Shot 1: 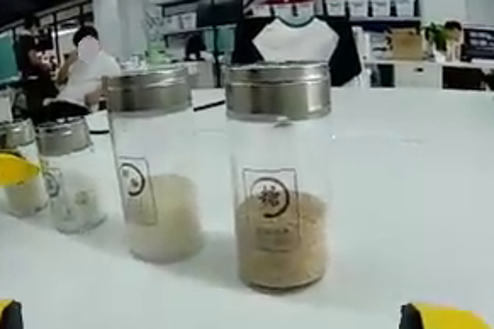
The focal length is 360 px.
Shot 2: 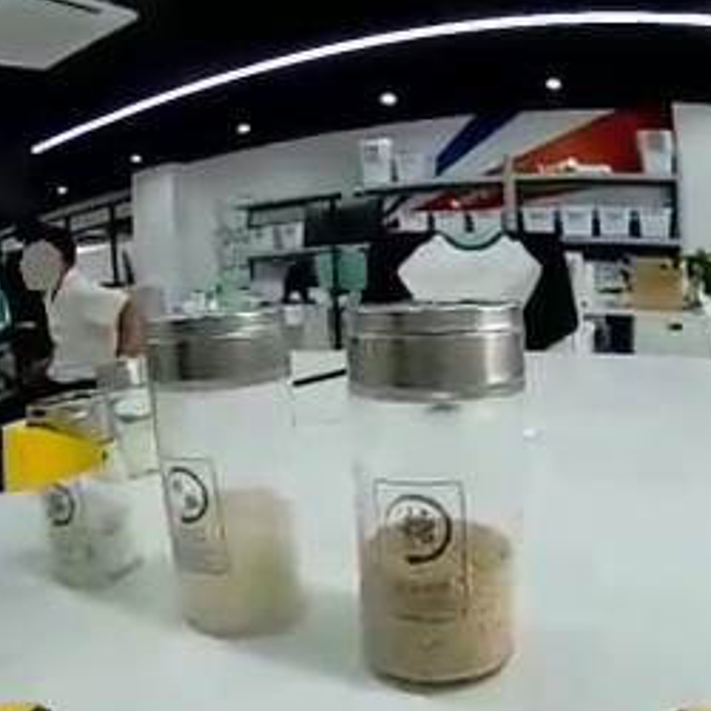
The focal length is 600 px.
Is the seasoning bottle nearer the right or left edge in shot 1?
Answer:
left
